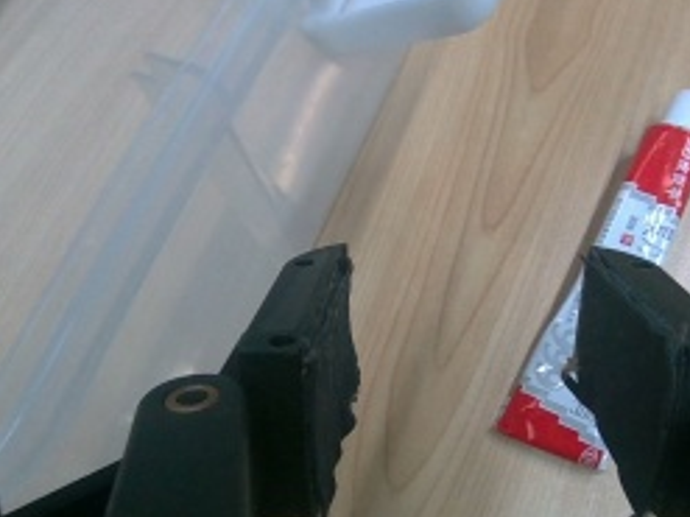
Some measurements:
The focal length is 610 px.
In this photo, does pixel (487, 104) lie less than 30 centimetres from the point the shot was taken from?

yes

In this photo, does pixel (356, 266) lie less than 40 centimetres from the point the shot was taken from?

yes

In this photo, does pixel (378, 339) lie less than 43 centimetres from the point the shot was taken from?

yes

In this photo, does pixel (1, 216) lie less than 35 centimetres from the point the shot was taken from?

yes

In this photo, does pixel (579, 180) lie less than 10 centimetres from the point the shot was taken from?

no

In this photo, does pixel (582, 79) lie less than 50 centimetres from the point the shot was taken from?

yes

